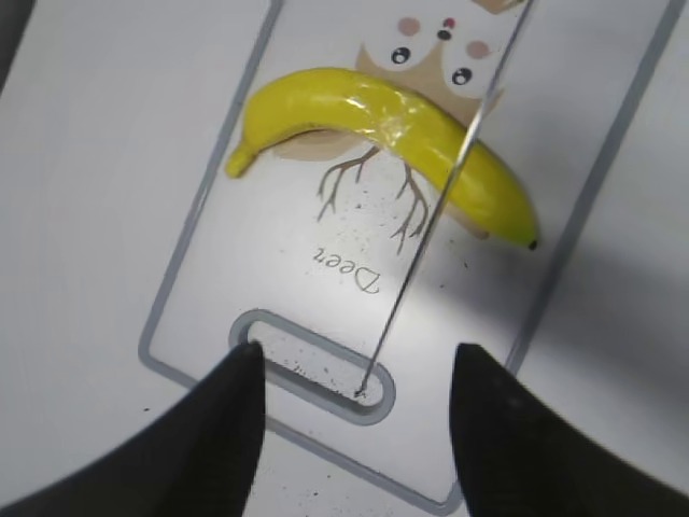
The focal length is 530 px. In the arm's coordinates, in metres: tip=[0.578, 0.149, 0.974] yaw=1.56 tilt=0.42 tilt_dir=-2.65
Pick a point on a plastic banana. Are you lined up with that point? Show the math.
Plastic banana: pixel (393, 129)
Where the gripper would land: (422, 301)
Gap right in the picture ≈ -0.014 m
Gap up in the picture ≈ 0.094 m
Picture right, in the arm's axes = (cos(yaw), sin(yaw)) = (cos(1.56), sin(1.56)) = (0.011, 1.000)
Picture up, in the arm's axes = (-sin(yaw), cos(yaw)) = (-1.000, 0.011)
Move = gap right × picture right + gap up × picture up = -0.014 × (0.011, 1.000) + 0.094 × (-1.000, 0.011) = (-0.094, -0.013) m
New position = tip + move = (0.578, 0.149) + (-0.094, -0.013) = (0.484, 0.136) m
Length of the move = √((-0.094)² + (-0.013)²) = 0.095 m
Lined up (within 0.02 m)? 0.095 ≥ 0.02, so no
